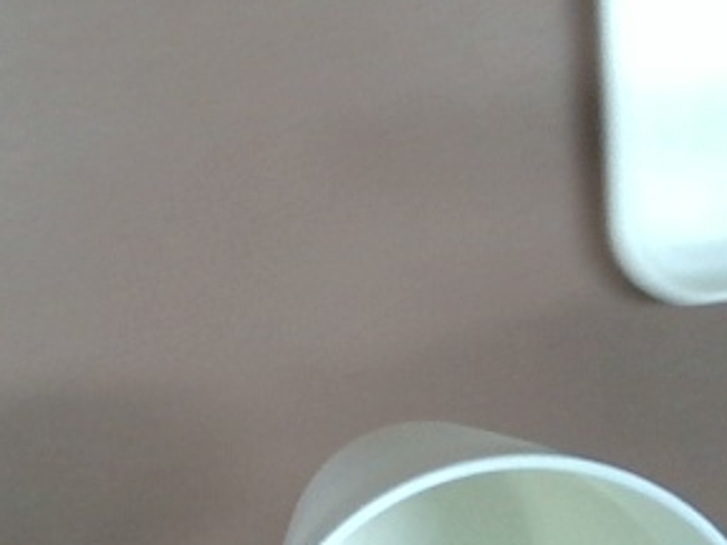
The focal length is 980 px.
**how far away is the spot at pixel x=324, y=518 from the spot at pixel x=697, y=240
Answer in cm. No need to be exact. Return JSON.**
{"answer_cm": 24}

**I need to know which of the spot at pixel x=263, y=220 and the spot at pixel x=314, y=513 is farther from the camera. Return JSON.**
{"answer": "spot at pixel x=263, y=220"}

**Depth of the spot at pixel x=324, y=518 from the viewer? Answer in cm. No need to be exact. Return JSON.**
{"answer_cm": 15}

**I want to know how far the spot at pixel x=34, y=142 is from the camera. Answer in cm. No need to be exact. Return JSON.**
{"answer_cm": 33}

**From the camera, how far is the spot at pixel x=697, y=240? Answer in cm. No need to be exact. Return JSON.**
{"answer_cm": 36}

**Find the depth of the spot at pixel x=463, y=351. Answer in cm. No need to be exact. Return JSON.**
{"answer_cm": 36}

